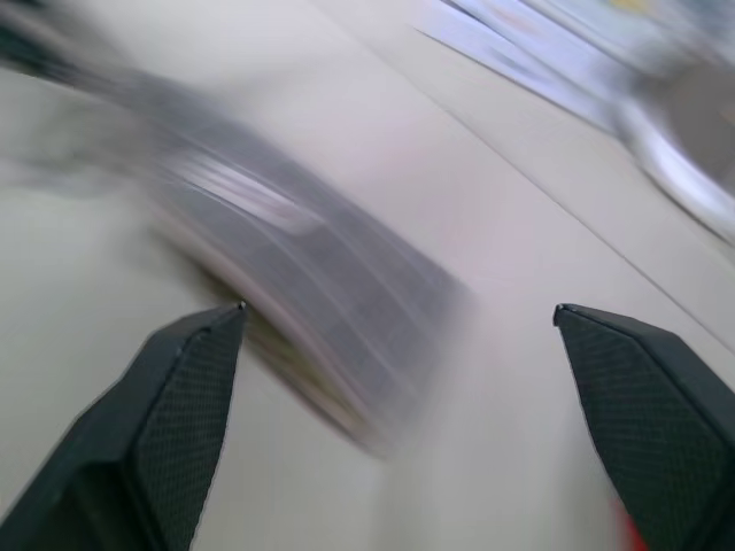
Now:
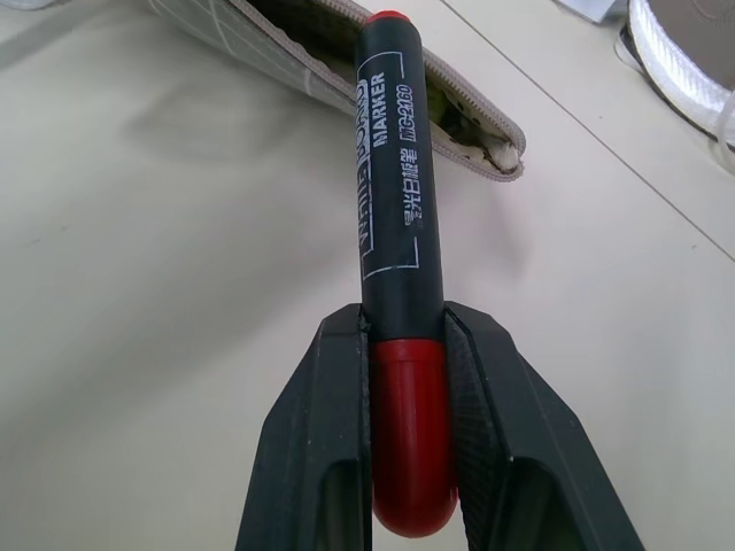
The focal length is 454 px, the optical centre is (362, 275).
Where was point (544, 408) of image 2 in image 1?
on the gripper
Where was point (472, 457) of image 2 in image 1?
on the gripper
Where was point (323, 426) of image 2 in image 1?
on the gripper
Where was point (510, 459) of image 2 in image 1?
on the gripper
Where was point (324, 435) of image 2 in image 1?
on the gripper
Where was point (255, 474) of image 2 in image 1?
on the gripper
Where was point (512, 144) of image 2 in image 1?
moved
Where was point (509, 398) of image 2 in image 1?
on the gripper
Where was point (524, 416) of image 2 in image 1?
on the gripper
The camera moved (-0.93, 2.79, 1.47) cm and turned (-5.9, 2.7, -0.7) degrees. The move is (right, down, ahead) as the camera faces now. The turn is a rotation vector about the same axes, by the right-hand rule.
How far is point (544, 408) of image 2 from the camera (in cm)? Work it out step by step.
In image 1: it moves with the camera, so can't triangulate
Depth by eye ≈ 6.4 cm
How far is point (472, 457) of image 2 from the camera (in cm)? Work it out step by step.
In image 1: it moves with the camera, so can't triangulate
Depth by eye ≈ 6.8 cm
